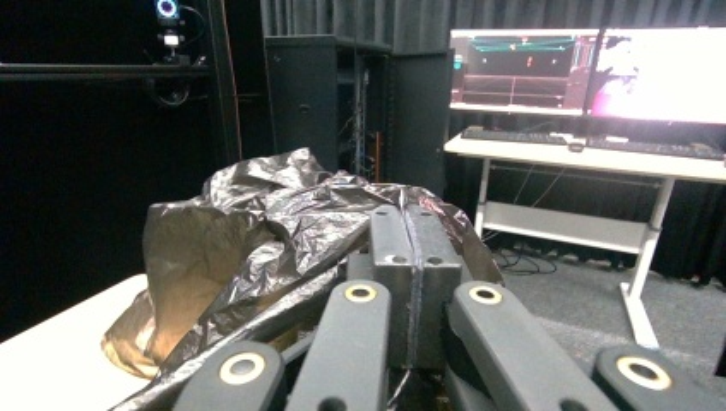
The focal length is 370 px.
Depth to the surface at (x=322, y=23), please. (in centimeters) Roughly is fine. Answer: About 210 centimeters from the camera.
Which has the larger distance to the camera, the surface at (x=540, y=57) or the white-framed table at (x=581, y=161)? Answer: That would be the surface at (x=540, y=57).
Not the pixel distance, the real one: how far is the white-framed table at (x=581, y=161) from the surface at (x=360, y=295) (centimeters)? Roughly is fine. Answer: Roughly 152 centimeters in a straight line.
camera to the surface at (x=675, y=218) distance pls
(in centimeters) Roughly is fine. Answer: The surface at (x=675, y=218) sits about 195 centimeters away.
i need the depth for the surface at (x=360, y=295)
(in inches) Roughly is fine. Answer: Estimated at 3 inches.
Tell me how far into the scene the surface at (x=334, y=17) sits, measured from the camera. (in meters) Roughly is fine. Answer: Looks like 2.06 meters.
